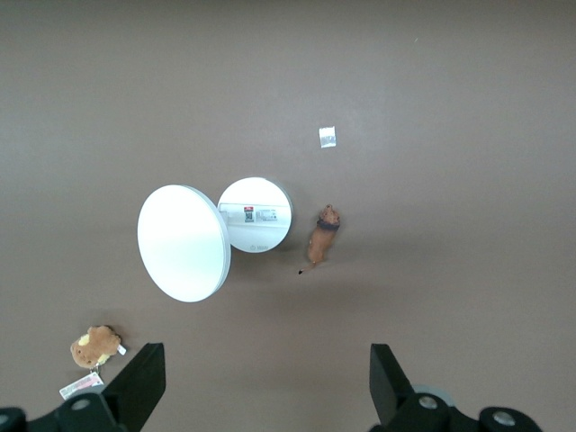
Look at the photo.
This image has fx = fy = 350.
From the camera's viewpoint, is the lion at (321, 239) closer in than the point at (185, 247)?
no
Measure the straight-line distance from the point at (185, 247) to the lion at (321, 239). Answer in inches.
9.1 in
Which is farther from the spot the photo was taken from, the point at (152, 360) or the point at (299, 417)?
the point at (299, 417)
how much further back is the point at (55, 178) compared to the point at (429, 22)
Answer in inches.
3.2 in
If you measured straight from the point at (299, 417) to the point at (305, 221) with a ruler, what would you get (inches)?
13.7 in
